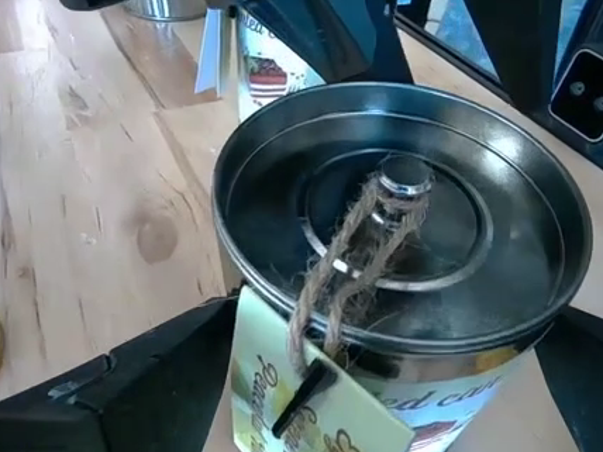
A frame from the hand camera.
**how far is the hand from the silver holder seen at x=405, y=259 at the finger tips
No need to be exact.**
1 inch.

